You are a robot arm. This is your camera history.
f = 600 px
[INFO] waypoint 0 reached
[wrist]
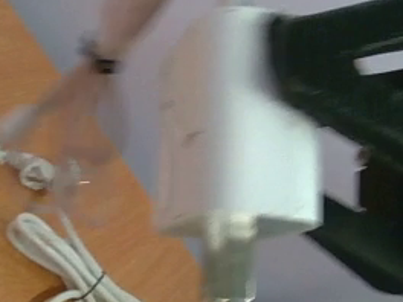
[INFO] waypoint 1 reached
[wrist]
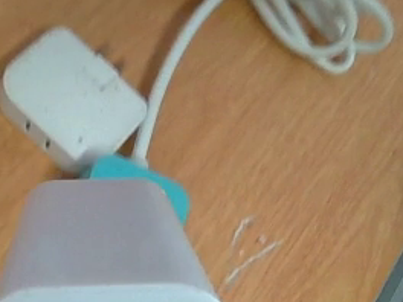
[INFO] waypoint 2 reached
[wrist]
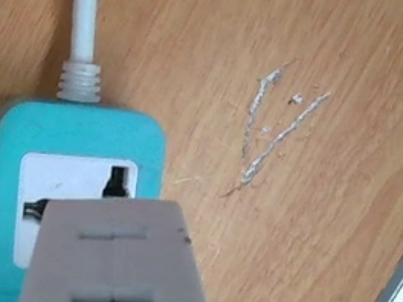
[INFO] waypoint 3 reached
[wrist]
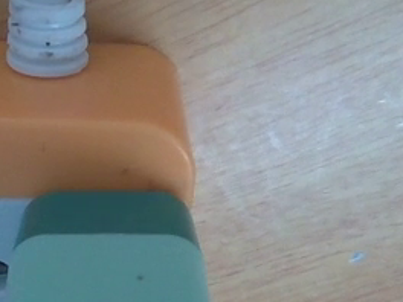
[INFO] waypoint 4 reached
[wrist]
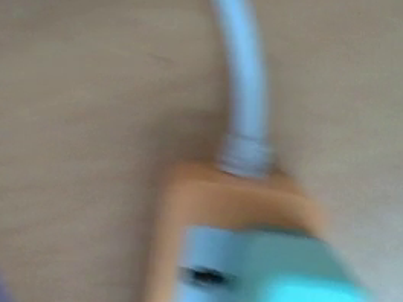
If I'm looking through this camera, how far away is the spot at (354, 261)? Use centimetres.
The spot at (354, 261) has a depth from the camera of 22.2 centimeters.
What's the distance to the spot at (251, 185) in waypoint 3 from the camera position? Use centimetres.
The distance from the camera to the spot at (251, 185) in waypoint 3 is 13.1 centimeters.
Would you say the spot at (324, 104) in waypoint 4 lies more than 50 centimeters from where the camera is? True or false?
False.
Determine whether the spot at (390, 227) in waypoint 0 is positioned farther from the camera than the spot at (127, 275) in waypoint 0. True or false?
False.
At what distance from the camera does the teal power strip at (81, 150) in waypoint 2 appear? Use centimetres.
The depth of the teal power strip at (81, 150) in waypoint 2 is 16.5 centimeters.
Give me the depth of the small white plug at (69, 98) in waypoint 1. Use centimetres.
The depth of the small white plug at (69, 98) in waypoint 1 is 28.2 centimeters.
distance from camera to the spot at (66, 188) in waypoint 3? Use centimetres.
The spot at (66, 188) in waypoint 3 lies at roughly 9.0 centimeters from the camera.
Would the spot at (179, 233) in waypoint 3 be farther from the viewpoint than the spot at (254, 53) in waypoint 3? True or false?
False.
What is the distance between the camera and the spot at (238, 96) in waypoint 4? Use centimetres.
The spot at (238, 96) in waypoint 4 has a depth from the camera of 20.4 centimeters.
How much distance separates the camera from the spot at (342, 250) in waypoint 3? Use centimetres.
In camera coordinates, the spot at (342, 250) in waypoint 3 has a depth of 14.3 centimeters.
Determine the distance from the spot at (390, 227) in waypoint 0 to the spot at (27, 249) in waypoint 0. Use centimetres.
The straight-line distance between the spot at (390, 227) in waypoint 0 and the spot at (27, 249) in waypoint 0 is 37.6 centimeters.
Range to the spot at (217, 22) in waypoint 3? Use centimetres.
Relative to the camera, the spot at (217, 22) in waypoint 3 sits at a depth of 11.2 centimeters.
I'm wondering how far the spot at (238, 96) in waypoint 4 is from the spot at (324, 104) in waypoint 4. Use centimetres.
The estimated distance from the spot at (238, 96) in waypoint 4 to the spot at (324, 104) in waypoint 4 is 3.0 centimeters.
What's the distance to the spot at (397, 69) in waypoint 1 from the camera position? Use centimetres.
From where the picture was taken, the spot at (397, 69) in waypoint 1 is about 44.1 centimeters away.
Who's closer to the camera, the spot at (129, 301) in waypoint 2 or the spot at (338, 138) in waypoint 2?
Of the two, the spot at (129, 301) in waypoint 2 and the spot at (338, 138) in waypoint 2, the one nearest the camera is the spot at (129, 301) in waypoint 2.
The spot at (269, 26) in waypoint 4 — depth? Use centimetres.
The spot at (269, 26) in waypoint 4 lies at roughly 20.7 centimeters from the camera.
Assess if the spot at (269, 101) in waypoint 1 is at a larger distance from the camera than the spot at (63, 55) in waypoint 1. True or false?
True.
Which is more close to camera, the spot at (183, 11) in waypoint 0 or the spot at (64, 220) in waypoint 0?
The nearer to the camera, of the spot at (183, 11) in waypoint 0 and the spot at (64, 220) in waypoint 0, is the spot at (64, 220) in waypoint 0.
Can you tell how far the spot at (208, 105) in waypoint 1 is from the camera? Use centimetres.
The spot at (208, 105) in waypoint 1 has a depth from the camera of 34.5 centimeters.
